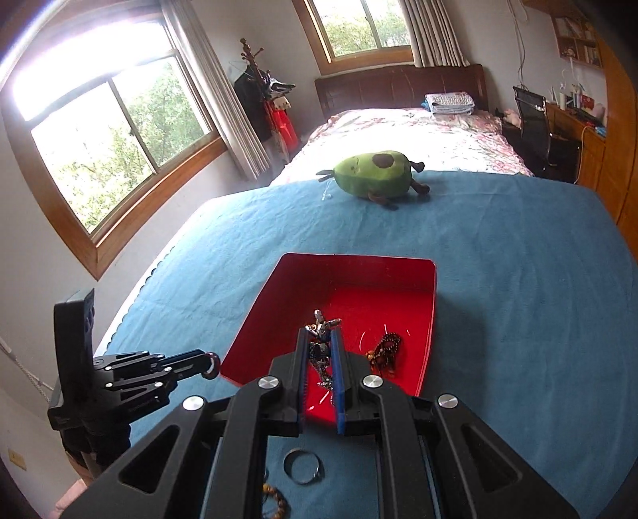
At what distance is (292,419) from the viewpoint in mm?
67

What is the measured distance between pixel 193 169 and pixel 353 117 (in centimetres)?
152.4

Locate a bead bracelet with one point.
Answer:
(278, 499)

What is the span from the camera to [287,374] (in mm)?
89

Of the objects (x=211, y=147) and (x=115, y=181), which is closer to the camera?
(x=115, y=181)

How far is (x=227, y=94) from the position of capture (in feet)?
5.005

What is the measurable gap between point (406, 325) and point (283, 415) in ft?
0.970

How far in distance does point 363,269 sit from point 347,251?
3.85 inches

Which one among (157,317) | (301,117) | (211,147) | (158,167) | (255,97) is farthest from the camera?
(301,117)

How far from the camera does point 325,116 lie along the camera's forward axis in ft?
7.800

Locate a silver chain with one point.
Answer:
(321, 357)

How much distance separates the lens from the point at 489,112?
1561 millimetres

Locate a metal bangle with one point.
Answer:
[302, 465]

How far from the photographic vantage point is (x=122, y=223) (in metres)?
1.114

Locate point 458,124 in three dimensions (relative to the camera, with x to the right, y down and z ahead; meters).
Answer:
(1.183, -1.231, 1.526)

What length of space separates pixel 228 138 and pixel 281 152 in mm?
631

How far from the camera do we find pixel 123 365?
17.3 centimetres

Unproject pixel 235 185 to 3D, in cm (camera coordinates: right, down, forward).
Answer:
(-70.5, -74.7, 194.4)

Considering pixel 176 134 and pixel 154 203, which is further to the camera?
pixel 176 134

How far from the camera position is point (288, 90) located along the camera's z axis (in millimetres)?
1877
